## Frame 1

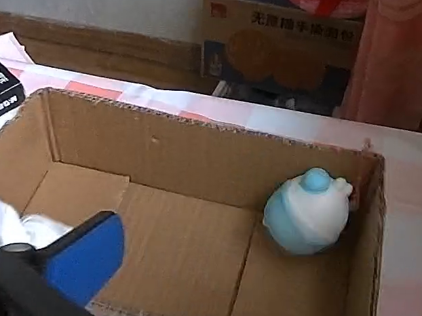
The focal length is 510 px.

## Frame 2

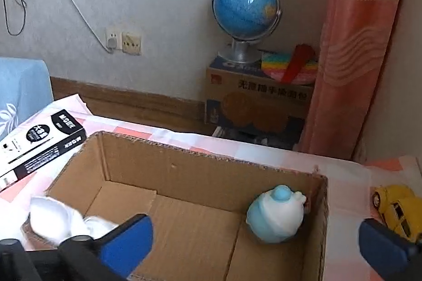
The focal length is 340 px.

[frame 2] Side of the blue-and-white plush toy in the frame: right.
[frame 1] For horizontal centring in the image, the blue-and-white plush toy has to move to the left.
